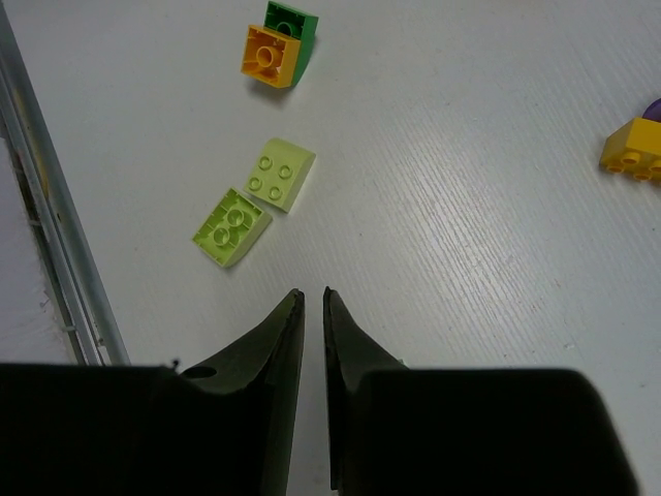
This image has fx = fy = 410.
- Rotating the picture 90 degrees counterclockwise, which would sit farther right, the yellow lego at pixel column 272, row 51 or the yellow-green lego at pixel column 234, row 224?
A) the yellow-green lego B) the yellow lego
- A)
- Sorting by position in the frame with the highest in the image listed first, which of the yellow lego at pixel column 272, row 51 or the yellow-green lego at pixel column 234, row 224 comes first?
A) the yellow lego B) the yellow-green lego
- A)
